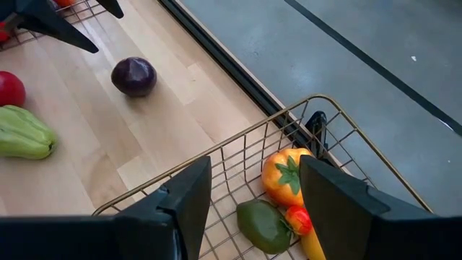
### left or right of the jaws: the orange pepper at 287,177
right

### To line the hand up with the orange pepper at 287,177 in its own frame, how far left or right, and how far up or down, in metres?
0.058 to the right, 0.103 down

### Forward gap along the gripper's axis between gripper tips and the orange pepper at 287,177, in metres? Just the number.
0.161

